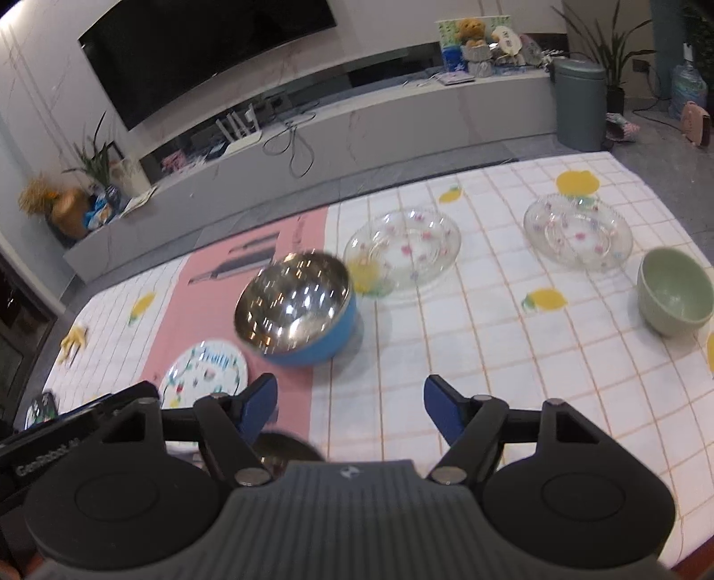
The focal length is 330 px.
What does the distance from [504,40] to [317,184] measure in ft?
3.783

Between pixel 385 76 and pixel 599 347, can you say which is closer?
pixel 599 347

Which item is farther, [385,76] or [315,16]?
[385,76]

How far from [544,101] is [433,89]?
526mm

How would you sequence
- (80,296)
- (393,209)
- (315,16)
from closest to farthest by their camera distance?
(393,209) < (315,16) < (80,296)

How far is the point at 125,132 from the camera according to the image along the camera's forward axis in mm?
1411

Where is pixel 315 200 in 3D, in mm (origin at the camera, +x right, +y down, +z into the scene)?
(-155, -434, 1404)

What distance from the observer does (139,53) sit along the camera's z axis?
1021 mm

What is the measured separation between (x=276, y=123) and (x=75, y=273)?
1.957 m

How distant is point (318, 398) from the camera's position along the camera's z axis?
31.4 centimetres

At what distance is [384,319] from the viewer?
1.157 ft

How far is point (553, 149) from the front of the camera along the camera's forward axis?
1.151m

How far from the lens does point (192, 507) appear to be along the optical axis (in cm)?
4.4

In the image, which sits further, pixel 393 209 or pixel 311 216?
pixel 311 216

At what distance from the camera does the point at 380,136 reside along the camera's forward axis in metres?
1.318

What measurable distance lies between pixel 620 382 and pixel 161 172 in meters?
2.145

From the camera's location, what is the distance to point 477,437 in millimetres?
72

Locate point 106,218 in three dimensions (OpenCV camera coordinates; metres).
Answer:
(-1.486, -0.498, 1.594)

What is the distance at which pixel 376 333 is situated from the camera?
1.125 ft

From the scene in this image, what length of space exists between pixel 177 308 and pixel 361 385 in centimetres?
35.4

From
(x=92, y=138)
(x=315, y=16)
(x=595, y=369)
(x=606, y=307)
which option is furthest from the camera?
(x=92, y=138)

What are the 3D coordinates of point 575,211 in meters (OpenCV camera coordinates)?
(0.295, -0.117, 0.357)

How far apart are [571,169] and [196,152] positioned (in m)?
1.764
